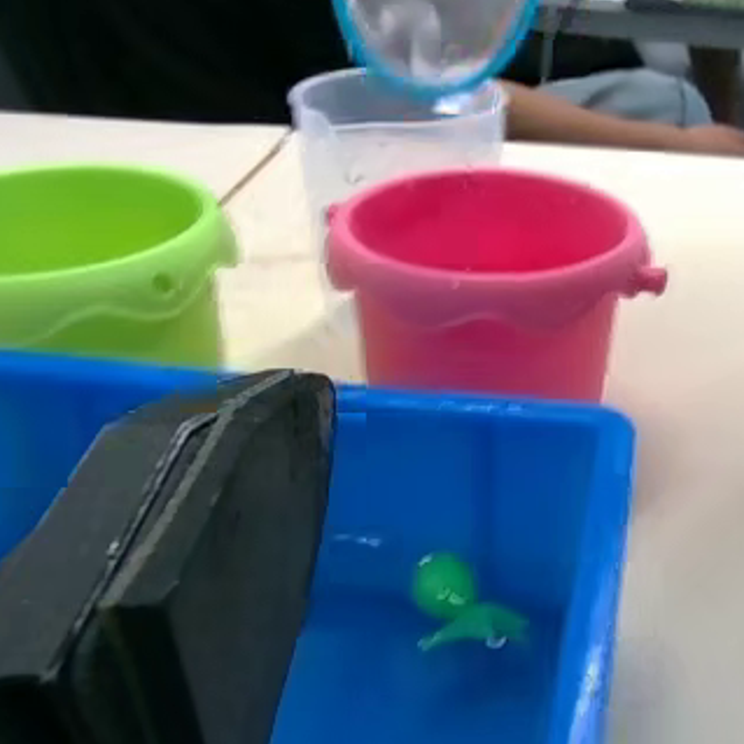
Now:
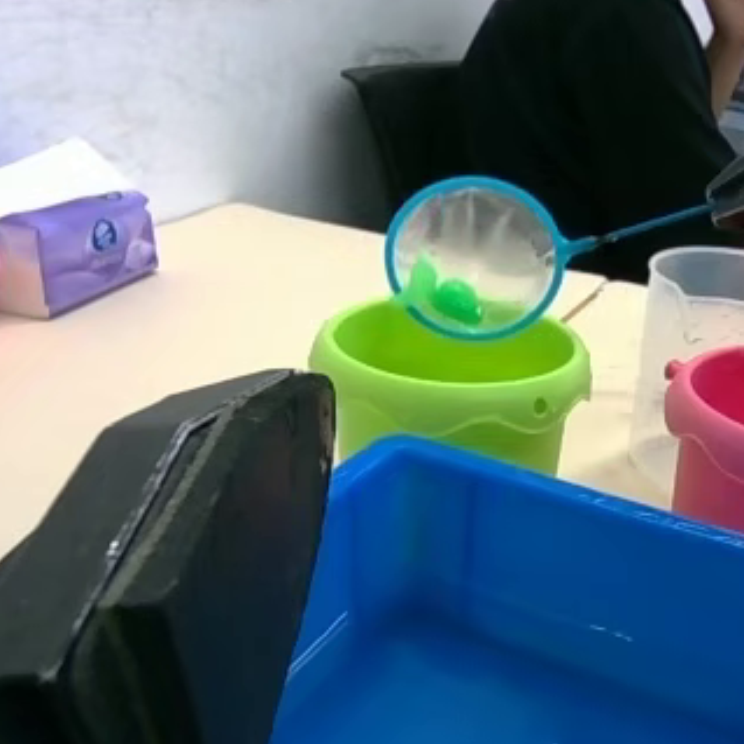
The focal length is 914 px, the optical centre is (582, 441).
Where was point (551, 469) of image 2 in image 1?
[206, 358]
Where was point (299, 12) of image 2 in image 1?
out of view
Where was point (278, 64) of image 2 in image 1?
out of view
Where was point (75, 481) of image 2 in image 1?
on the gripper
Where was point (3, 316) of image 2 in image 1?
out of view
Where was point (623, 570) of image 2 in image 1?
hidden
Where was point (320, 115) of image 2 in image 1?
out of view
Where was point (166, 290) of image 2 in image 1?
out of view
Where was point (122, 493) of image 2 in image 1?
on the gripper
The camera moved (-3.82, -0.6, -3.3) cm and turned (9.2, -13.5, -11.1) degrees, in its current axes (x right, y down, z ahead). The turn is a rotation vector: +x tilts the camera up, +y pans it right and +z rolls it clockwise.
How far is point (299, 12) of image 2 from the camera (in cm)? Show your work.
Match in image 1: out of view, so can't triangulate
Estimated depth: about 95.7 cm
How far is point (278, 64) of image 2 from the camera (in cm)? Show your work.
Match in image 1: out of view, so can't triangulate
Estimated depth: about 94.3 cm
